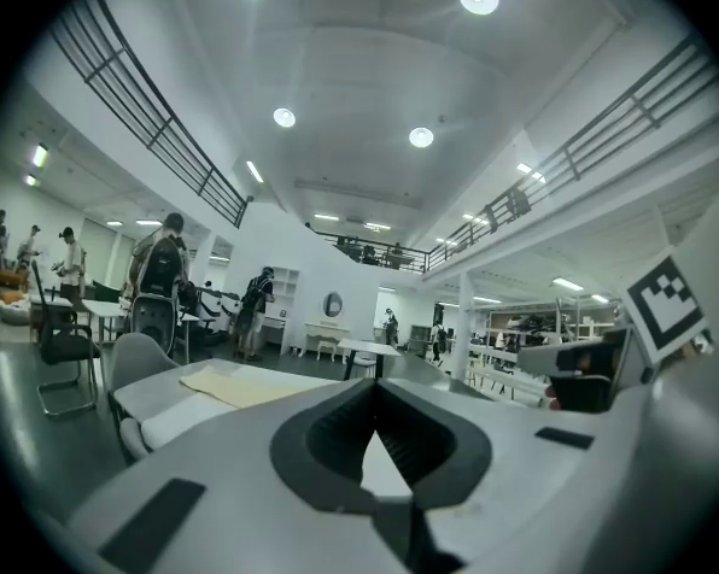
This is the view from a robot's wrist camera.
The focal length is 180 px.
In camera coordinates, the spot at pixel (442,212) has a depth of 601 centimeters.
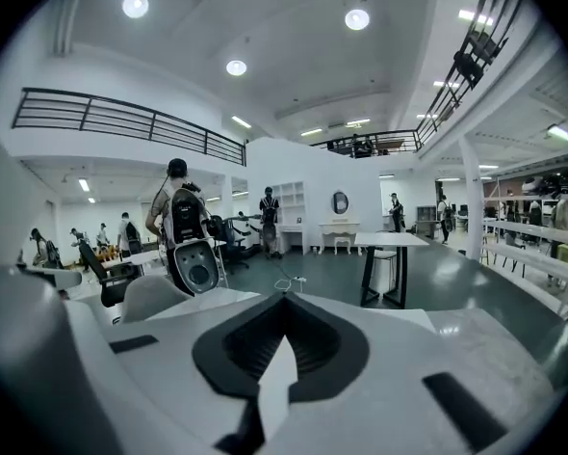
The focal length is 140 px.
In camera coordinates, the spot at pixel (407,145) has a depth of 399 centimeters.
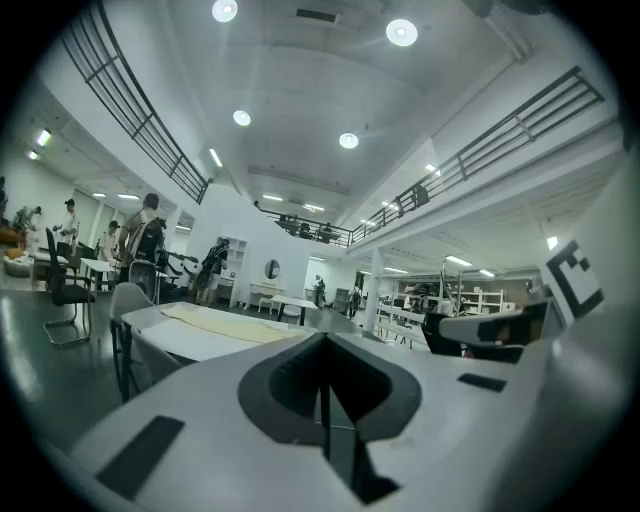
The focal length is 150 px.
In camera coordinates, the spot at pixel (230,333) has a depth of 75 centimeters.
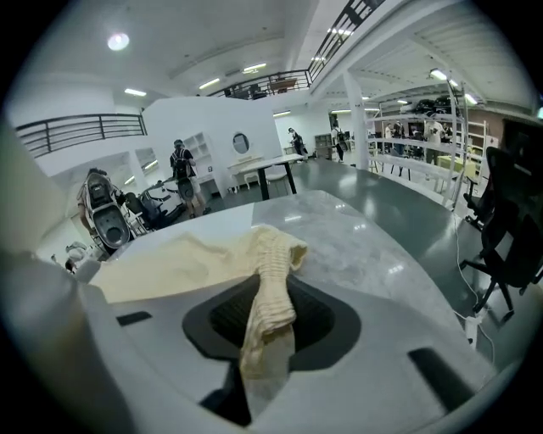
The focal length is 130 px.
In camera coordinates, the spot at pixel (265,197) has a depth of 171 centimeters.
